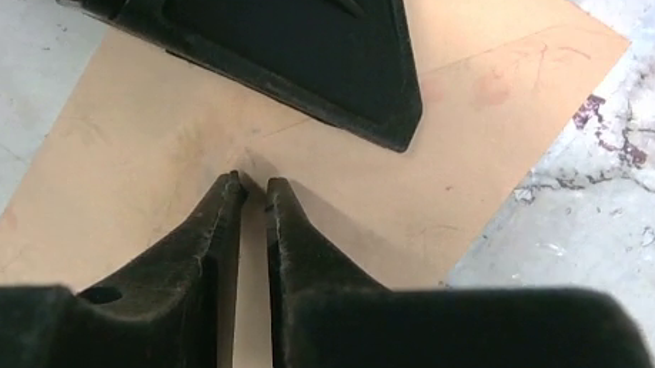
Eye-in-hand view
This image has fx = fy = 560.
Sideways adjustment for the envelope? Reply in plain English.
0.064 metres right.
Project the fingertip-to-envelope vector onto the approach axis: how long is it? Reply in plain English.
Close to 0.020 metres.
